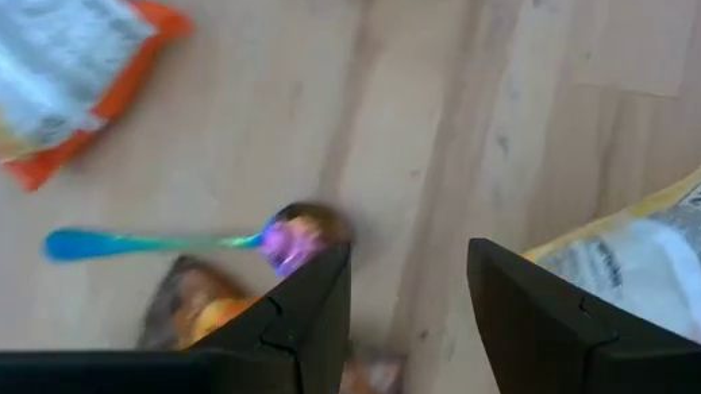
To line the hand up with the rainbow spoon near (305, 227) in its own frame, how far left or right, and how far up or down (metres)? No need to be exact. Left 0.04 metres and down 0.03 metres.
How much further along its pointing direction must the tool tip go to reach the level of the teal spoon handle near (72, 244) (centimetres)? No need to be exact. Roughly 11 centimetres.
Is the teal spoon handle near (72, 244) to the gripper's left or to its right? Left.
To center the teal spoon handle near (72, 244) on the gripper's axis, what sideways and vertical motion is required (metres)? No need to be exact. Left 0.17 metres and down 0.06 metres.
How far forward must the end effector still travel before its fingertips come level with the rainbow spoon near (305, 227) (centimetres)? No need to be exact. Roughly 8 centimetres.
